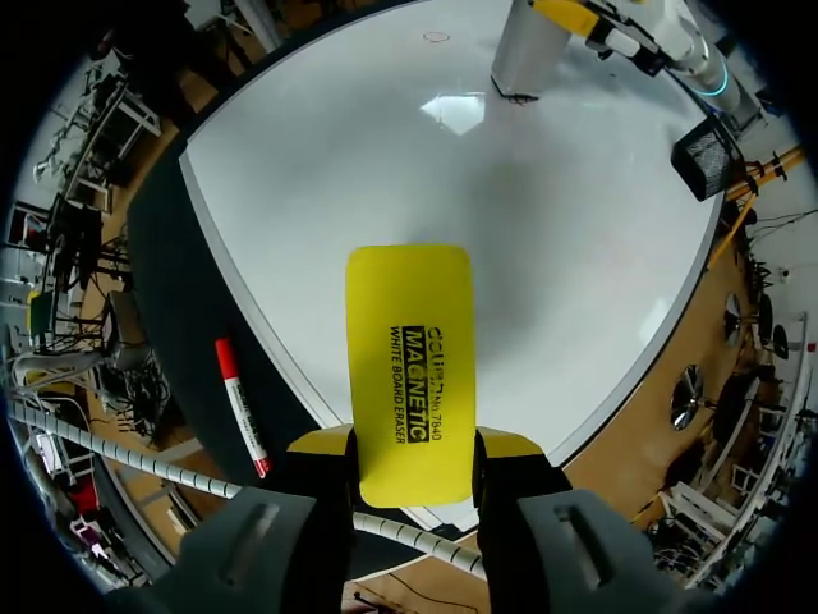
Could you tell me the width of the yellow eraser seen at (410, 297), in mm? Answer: 43
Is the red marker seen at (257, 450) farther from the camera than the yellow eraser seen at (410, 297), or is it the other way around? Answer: red marker
